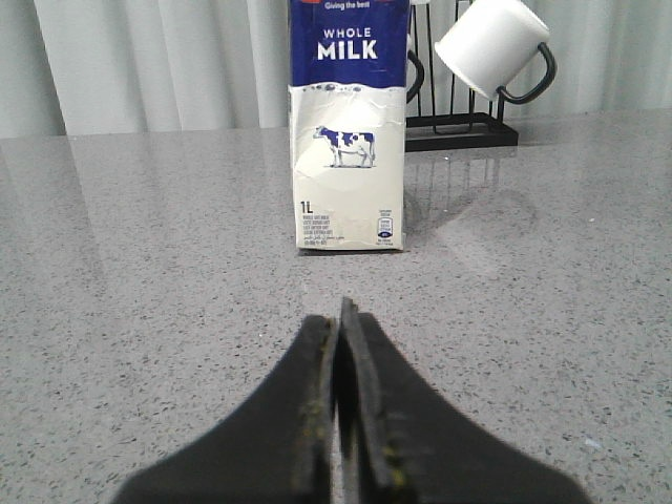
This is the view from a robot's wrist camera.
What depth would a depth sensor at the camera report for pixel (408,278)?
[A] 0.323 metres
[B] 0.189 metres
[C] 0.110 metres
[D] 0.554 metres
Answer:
A
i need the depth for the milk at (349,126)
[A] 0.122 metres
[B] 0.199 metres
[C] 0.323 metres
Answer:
C
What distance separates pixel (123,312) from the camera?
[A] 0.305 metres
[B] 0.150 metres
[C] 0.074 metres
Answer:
A
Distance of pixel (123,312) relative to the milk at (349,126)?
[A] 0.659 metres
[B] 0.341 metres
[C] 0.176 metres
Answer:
C
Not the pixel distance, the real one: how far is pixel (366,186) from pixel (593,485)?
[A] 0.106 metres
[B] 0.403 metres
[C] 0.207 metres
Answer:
C
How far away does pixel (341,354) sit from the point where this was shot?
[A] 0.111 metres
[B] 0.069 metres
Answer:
A
